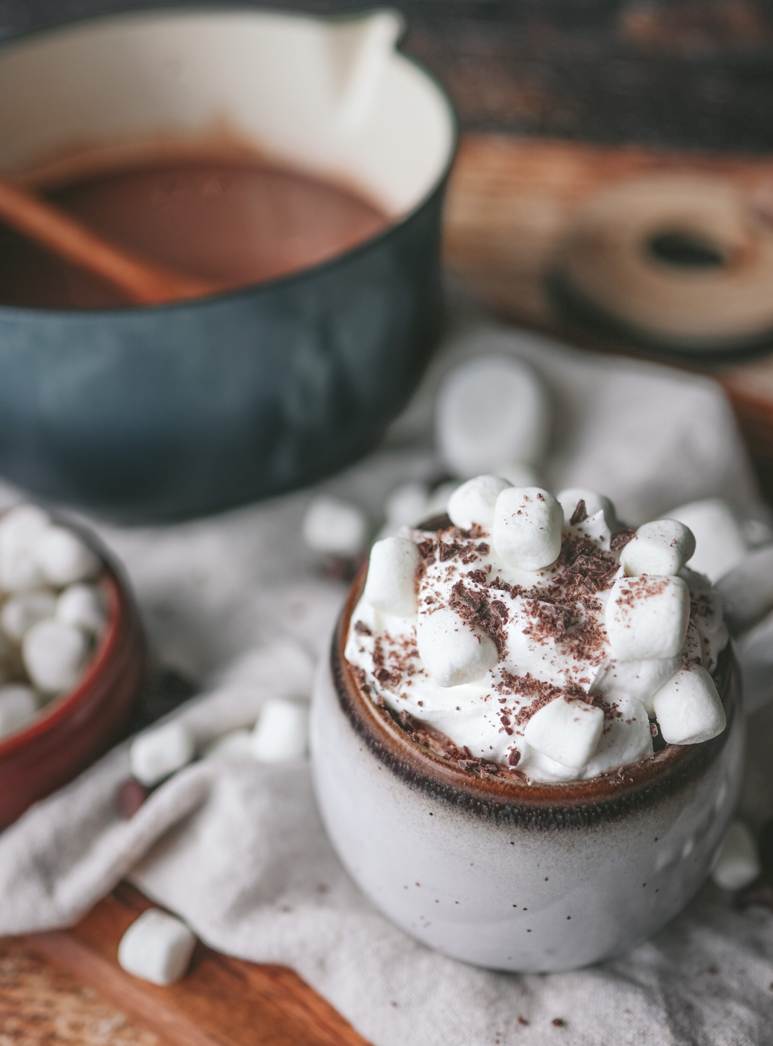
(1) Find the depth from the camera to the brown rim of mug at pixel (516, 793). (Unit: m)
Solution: Roughly 0.310 meters
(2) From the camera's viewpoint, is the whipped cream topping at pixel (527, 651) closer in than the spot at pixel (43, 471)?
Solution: Yes
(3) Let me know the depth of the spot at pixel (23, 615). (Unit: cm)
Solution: Roughly 43.0 centimeters
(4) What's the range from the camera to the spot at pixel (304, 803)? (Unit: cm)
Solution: Roughly 40.7 centimeters
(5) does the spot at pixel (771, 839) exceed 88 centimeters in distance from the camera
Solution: No
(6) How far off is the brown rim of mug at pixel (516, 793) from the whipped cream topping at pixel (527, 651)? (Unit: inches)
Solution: Roughly 1.2 inches
